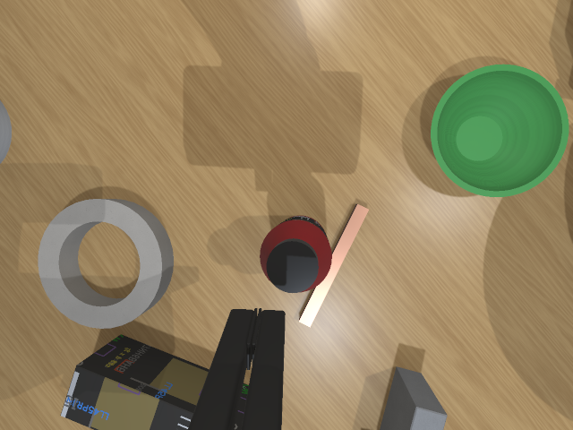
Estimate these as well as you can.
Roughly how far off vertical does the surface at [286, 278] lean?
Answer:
90°
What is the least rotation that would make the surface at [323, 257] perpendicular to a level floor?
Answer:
27°
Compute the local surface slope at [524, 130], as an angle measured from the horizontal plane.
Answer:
43°
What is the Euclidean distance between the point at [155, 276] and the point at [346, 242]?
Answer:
7 inches
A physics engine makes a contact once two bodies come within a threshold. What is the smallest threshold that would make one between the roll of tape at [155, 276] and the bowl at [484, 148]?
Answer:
9 inches
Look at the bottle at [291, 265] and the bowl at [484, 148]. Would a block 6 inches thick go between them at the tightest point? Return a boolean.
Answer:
false
